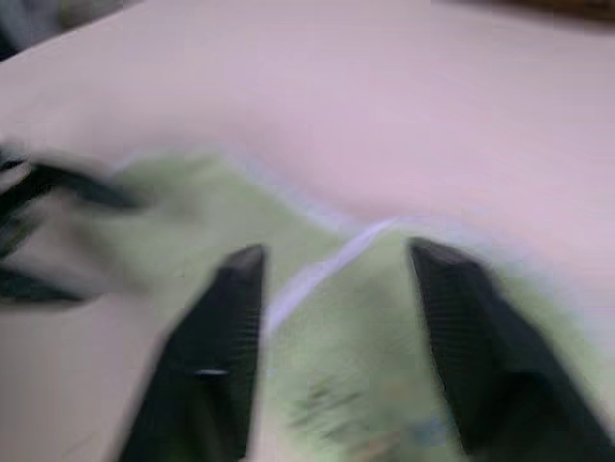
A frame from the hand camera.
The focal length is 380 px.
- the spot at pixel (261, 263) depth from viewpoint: 9.5 centimeters
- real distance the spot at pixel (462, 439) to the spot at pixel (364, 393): 10.4 centimeters
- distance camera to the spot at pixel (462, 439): 7.4 centimeters
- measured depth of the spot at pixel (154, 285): 23.2 centimeters
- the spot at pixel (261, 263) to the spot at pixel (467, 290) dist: 4.7 centimeters
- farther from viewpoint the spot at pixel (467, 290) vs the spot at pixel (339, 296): The spot at pixel (339, 296)
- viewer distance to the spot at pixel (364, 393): 17.3 centimeters
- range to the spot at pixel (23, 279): 17.5 centimeters
